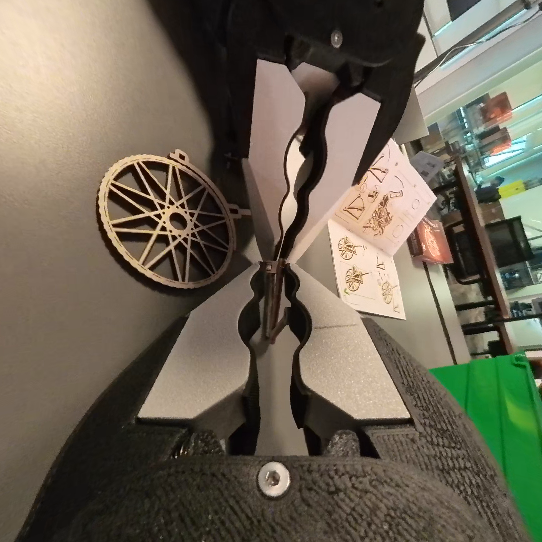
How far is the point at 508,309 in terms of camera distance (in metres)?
1.848

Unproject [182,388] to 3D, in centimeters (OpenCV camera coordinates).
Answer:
(-2.3, 3.1, 7.0)

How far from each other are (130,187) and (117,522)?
0.392 feet

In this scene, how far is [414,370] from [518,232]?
3.443 meters

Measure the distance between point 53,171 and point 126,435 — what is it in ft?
0.323

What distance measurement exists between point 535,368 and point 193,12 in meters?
5.430

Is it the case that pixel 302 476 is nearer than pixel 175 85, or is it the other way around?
pixel 302 476

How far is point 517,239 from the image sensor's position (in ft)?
8.447

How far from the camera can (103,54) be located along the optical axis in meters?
0.137

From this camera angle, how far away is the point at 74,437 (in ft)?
0.194

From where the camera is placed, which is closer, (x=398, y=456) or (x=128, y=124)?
(x=398, y=456)

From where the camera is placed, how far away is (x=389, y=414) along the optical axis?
6.2cm

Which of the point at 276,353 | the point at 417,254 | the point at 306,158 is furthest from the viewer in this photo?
the point at 417,254

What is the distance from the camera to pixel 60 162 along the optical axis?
0.108 m

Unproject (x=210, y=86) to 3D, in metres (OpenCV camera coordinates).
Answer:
(-0.039, -0.119, 0.189)

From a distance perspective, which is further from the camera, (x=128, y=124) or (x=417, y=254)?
(x=417, y=254)

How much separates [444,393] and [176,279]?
111 mm

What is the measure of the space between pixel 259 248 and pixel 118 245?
0.246 feet

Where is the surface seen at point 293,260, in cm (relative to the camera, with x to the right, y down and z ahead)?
(1.4, -0.6, 16.6)

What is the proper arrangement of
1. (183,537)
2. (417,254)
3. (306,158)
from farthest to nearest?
1. (417,254)
2. (306,158)
3. (183,537)

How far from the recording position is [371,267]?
302 millimetres

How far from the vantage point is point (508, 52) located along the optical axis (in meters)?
3.925

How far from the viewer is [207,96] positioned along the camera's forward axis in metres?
0.184
